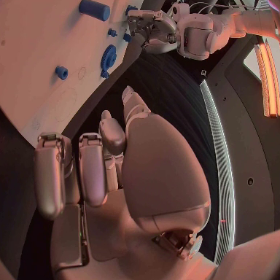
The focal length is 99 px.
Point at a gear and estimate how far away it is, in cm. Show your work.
Pixel: (110, 56)
Edge pixels: (101, 76), (114, 46)
Size in the image = √((114 − 101)² + (76 − 46)²) = 33 px
Actual size ≈ 7.9 cm
Depth = focal length × actual size / size in the image = 99 × 7.9 / 33 = 23.7 cm
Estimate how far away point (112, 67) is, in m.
0.330
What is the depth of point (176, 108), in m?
1.213
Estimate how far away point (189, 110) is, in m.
1.389
